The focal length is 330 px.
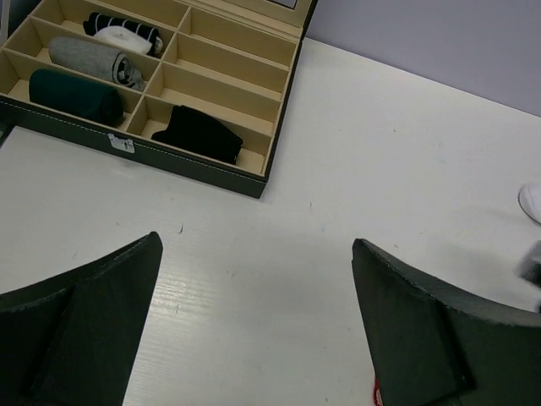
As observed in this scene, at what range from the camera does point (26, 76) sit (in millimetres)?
403

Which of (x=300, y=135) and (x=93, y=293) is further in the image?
(x=300, y=135)

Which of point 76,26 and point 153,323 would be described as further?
point 76,26

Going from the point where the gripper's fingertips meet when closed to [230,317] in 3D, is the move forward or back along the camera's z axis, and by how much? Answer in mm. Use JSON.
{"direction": "forward", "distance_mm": 209}

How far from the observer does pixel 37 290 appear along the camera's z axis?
0.083 meters

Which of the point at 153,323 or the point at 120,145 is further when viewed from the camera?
the point at 120,145

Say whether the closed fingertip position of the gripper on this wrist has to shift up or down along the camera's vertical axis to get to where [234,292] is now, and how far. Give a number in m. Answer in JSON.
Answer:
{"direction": "down", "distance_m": 0.079}

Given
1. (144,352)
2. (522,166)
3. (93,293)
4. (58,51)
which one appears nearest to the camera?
(93,293)

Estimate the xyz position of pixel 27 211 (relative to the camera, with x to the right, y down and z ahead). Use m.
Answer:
(-0.261, 0.007, 0.354)

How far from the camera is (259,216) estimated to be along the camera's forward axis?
1.352 ft

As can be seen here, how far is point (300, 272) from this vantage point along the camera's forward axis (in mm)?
395

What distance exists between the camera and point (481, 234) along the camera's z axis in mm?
480

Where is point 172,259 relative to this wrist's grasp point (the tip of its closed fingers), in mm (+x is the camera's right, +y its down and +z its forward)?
(-102, 43, 219)

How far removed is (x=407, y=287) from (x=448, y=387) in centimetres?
2.6

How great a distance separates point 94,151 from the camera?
39.7 cm

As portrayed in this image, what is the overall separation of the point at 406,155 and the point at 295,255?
250 millimetres

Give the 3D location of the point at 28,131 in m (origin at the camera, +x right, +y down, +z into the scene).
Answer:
(-0.286, -0.087, 0.388)

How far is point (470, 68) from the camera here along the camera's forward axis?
0.568 m

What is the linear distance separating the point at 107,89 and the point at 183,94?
0.114 m

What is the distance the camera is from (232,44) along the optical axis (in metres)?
0.504

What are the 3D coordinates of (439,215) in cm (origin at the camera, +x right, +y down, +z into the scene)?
(24.6, 1.5, 47.6)

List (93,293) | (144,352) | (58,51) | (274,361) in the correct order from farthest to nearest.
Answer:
(58,51) → (274,361) → (144,352) → (93,293)

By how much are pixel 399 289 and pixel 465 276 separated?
1.393 feet

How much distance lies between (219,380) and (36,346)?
29.9 cm

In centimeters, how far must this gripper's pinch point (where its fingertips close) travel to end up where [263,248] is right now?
25.0

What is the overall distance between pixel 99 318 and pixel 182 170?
0.313 meters

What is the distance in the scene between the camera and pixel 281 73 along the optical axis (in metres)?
0.469
